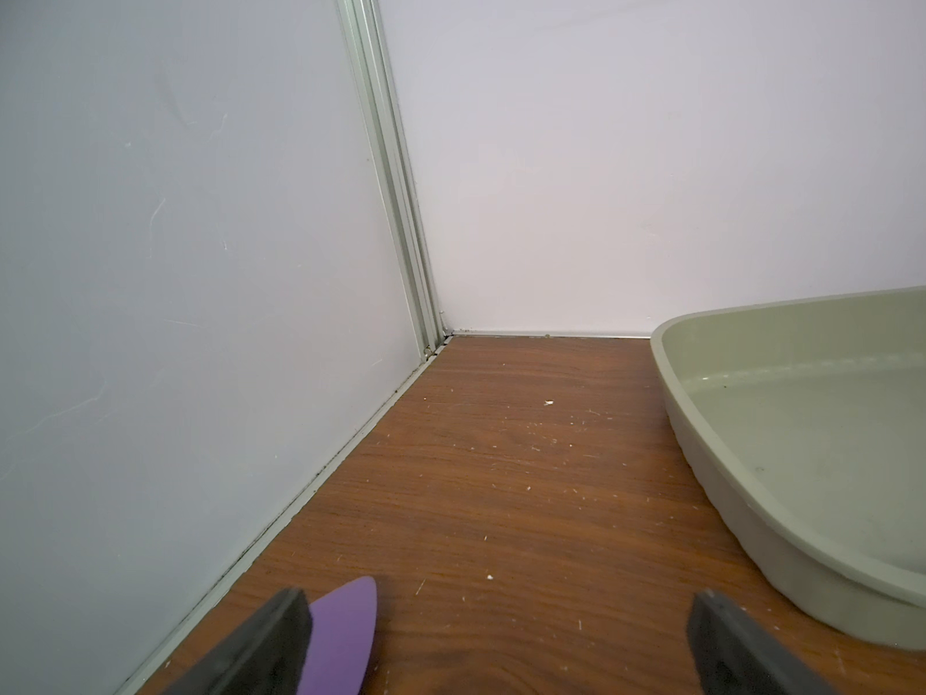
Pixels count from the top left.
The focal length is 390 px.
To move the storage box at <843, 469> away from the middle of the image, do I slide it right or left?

right

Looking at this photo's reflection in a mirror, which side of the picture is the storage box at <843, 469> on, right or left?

left

